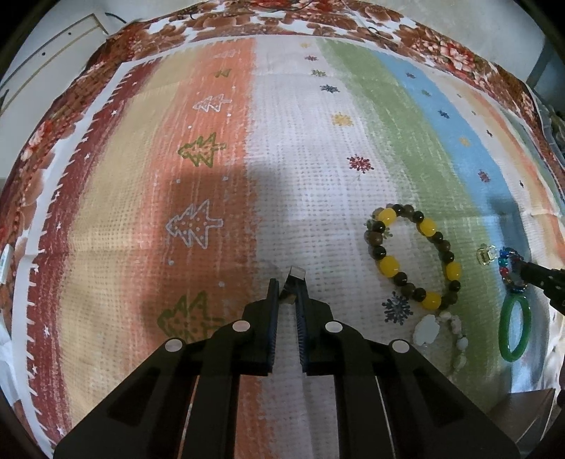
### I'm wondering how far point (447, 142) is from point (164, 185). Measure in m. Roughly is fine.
approximately 0.31 metres

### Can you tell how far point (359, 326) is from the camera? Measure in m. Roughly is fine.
approximately 0.12 metres

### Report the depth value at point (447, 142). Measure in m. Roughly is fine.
approximately 0.20 metres

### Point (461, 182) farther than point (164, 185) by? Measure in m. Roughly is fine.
approximately 0.02 metres

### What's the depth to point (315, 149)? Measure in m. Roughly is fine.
approximately 0.17 metres

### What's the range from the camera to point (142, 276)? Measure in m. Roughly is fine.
approximately 0.12 metres

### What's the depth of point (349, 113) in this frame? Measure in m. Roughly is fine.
approximately 0.20 metres

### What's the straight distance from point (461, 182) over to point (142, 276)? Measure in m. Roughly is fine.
approximately 0.30 metres

